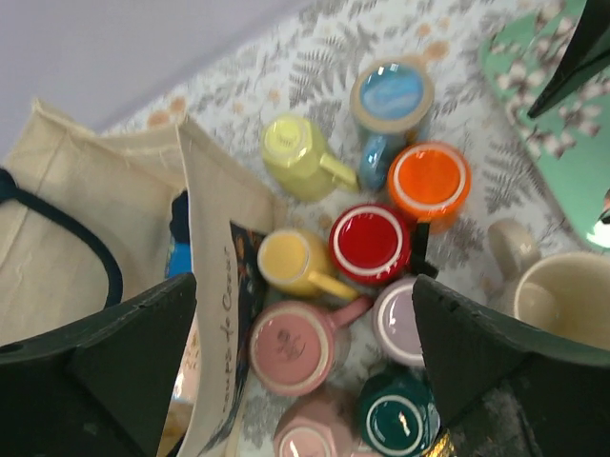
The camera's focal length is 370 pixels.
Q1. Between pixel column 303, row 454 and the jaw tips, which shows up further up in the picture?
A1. The jaw tips

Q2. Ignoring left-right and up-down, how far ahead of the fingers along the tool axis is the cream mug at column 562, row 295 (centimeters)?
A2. 11 centimeters

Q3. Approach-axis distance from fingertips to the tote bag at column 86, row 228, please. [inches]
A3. 6 inches

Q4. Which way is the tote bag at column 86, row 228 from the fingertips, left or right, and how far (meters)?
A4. 0.20 meters to the left

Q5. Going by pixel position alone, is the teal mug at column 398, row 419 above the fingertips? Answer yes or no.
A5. No

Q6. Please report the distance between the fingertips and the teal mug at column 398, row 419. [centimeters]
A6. 23 centimeters

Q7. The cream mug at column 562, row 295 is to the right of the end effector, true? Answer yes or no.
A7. Yes

